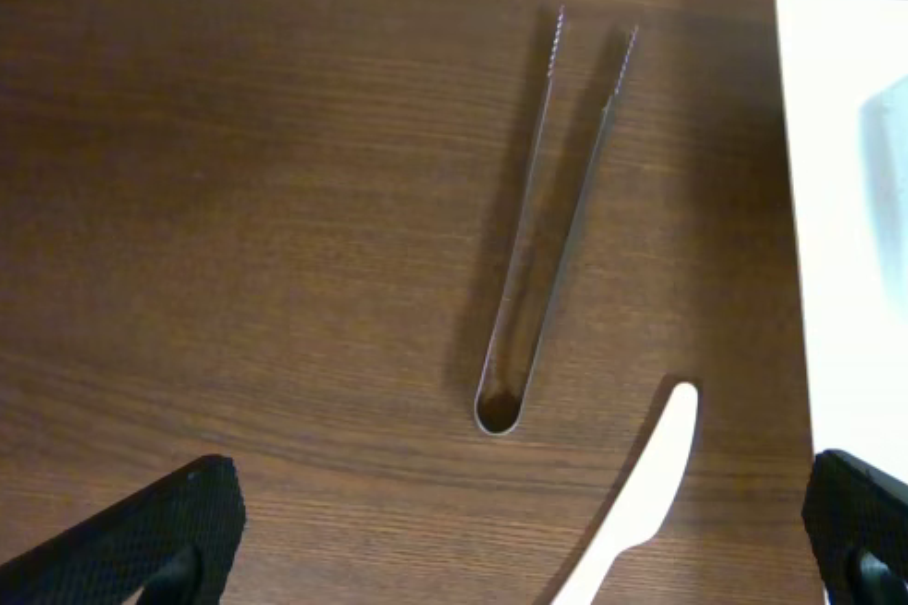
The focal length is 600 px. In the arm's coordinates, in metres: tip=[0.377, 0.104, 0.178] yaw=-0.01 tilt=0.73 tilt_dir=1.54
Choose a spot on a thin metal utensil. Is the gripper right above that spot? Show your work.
Thin metal utensil: pixel (499, 428)
Spot straight below the gripper: (515, 457)
Gap right in the picture ≈ -0.008 m
Gap up in the picture ≈ 0.013 m
Picture right, in the arm's axes = (cos(yaw), sin(yaw)) = (cos(-0.01), sin(-0.01)) = (1.000, -0.010)
Picture up, in the arm's axes = (-sin(yaw), cos(yaw)) = (0.010, 1.000)
Move = gap right × picture right + gap up × picture up = -0.008 × (1.000, -0.010) + 0.013 × (0.010, 1.000) = (-0.008, 0.013) m
Target = tip + move = (0.377, 0.104) + (-0.008, 0.013) = (0.369, 0.117) m
Distance to move = √((-0.008)² + 0.013²) = 0.015 m
Lined up (within 0.02 m)? 0.015 < 0.02, so yes
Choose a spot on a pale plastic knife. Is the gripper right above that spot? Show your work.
Pale plastic knife: pixel (643, 504)
Spot straight below the gripper: (515, 457)
Gap right in the picture ≈ 0.058 m
Gap up in the picture ≈ -0.019 m
Picture right, in the arm's axes = (cos(yaw), sin(yaw)) = (cos(-0.01), sin(-0.01)) = (1.000, -0.010)
Picture up, in the arm's axes = (-sin(yaw), cos(yaw)) = (0.010, 1.000)
Move = gap right × picture right + gap up × picture up = 0.058 × (1.000, -0.010) + (-0.019) × (0.010, 1.000) = (0.058, -0.020) m
Target = tip + move = (0.377, 0.104) + (0.058, -0.020) = (0.435, 0.084) m
Distance to move = √(0.058² + (-0.020)²) = 0.061 m
Lined up (within 0.02 m)? 0.061 ≥ 0.02, so no
